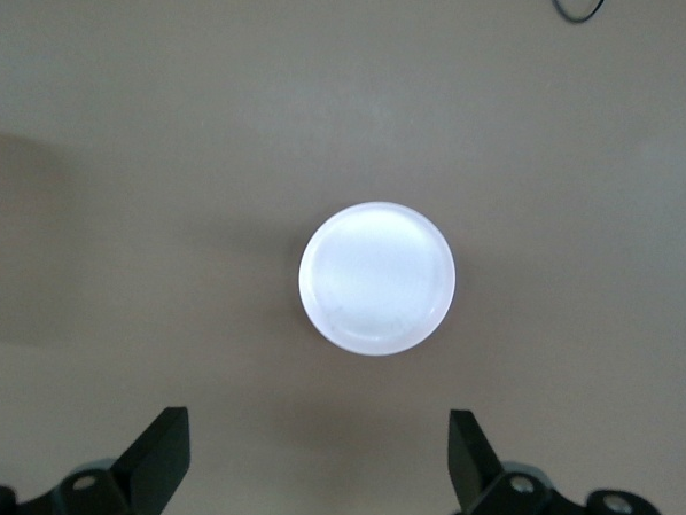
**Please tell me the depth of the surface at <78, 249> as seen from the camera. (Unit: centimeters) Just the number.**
54.5

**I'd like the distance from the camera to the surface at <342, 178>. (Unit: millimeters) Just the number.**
522

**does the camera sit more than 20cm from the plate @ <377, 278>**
yes

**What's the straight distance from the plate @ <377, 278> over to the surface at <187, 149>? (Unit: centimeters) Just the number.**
27.0

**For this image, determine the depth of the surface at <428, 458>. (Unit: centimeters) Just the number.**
58.1

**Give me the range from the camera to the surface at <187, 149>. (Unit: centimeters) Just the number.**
52.1

